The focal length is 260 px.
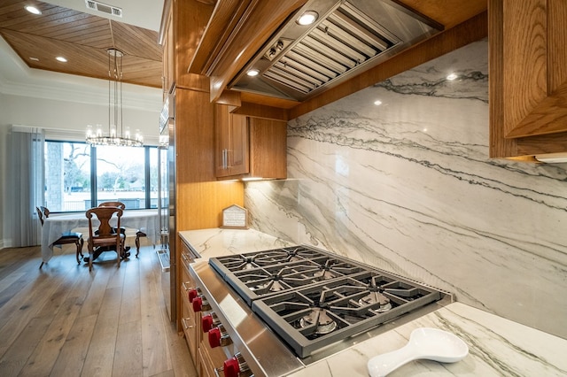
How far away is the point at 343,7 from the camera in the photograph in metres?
0.80

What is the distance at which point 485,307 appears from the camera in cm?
78

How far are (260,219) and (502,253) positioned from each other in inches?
65.0

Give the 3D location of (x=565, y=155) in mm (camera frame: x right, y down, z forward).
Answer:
(557, -66, 515)

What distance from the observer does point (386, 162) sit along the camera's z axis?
1103 millimetres

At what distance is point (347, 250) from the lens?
130 cm

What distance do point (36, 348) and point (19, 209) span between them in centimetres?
455

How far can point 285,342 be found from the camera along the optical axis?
63 cm

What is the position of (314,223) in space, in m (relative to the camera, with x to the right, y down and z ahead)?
(0.19, 0.21, 1.54)

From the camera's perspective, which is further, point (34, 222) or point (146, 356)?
point (34, 222)

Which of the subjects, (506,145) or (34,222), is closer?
(506,145)

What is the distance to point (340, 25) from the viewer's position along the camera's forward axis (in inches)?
34.7

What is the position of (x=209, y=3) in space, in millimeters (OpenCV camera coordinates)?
(-646, -1613, 2277)

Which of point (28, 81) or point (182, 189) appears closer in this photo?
point (182, 189)

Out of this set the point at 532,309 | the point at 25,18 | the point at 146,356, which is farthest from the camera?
the point at 25,18

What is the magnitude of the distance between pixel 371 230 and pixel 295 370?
0.75 meters

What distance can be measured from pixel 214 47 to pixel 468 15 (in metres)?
0.93

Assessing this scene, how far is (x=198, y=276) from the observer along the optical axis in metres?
1.16

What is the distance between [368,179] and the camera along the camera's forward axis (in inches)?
46.7

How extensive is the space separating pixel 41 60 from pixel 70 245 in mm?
3471

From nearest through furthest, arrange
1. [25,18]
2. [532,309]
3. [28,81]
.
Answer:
[532,309]
[25,18]
[28,81]

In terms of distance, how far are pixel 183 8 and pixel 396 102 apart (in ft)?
6.84

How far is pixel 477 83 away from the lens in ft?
2.62
